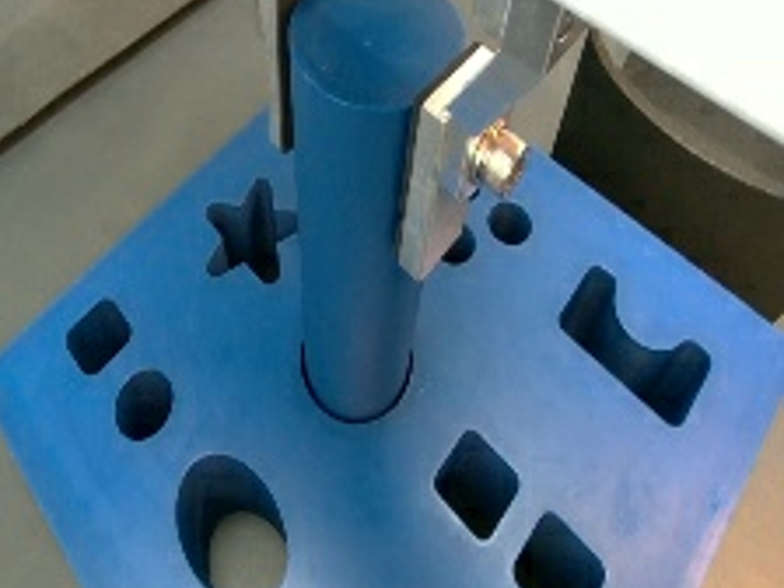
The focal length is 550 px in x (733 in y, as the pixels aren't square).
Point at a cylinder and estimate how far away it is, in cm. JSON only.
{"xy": [365, 47], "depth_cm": 12.2}
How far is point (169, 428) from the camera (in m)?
0.201
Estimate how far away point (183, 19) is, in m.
0.386
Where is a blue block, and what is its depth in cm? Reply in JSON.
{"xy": [558, 439], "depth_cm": 19.3}
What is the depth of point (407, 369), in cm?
20.4
